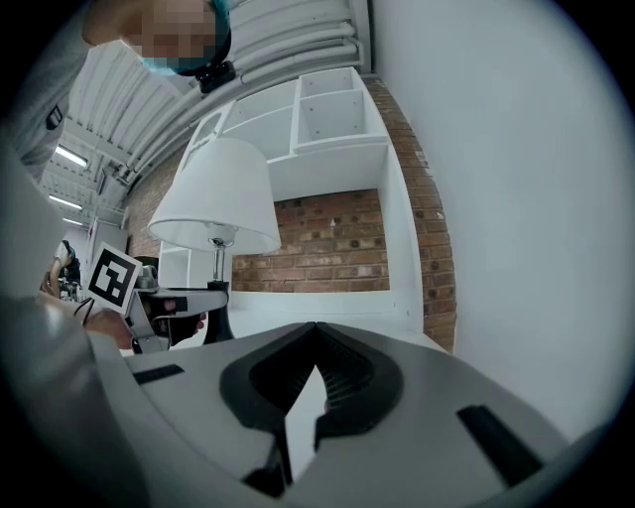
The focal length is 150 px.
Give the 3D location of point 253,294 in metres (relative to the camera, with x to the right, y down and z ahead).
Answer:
(-0.285, 0.183, 0.619)

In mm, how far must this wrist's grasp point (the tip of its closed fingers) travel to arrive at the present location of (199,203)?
175

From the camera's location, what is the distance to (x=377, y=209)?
63.5cm

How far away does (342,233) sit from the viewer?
0.653m

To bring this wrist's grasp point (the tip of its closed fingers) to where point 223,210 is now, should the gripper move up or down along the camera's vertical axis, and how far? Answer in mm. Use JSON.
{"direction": "up", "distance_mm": 101}

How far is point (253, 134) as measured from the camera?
1.928 ft

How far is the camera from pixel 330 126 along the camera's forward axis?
1.893ft

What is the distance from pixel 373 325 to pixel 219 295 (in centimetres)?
39.4

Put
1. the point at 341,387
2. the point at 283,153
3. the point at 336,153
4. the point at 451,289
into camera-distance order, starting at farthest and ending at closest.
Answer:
1. the point at 283,153
2. the point at 451,289
3. the point at 336,153
4. the point at 341,387

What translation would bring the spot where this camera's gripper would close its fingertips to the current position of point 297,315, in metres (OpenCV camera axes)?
(-0.075, 0.190, 0.449)

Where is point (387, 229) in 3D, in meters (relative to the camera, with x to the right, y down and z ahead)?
(0.250, -0.083, 0.509)

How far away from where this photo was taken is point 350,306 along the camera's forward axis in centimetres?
53.0

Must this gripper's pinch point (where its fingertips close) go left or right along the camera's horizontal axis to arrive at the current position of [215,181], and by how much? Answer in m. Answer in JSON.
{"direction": "left", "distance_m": 0.122}

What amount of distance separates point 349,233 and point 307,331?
58.6 cm

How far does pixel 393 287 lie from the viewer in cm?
47.4

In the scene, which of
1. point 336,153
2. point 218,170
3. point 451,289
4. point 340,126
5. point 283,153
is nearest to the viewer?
point 218,170

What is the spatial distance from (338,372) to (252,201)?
7.71 inches

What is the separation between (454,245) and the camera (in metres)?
0.510

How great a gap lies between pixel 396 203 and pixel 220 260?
17.45 inches

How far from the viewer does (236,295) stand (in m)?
0.633

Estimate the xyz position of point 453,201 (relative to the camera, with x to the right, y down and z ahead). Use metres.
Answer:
(0.567, -0.212, 0.481)

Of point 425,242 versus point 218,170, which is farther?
point 425,242

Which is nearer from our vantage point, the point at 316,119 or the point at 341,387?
the point at 341,387

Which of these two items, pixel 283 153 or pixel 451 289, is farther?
pixel 283 153

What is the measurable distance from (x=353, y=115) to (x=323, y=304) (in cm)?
81.3

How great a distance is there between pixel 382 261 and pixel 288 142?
743 mm

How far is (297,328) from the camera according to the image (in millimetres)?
98
